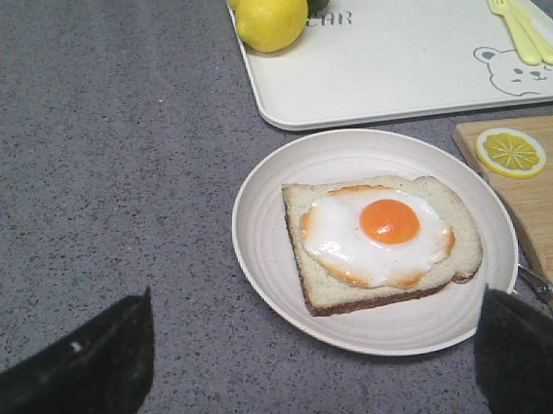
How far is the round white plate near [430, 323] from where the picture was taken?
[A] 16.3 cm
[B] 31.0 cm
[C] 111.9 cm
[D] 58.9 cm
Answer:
B
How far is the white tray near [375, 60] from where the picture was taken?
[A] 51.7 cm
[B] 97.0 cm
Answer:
A
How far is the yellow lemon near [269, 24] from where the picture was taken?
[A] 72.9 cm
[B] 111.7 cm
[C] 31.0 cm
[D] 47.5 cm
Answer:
D
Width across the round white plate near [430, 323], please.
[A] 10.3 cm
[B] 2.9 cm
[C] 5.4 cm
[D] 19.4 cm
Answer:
D
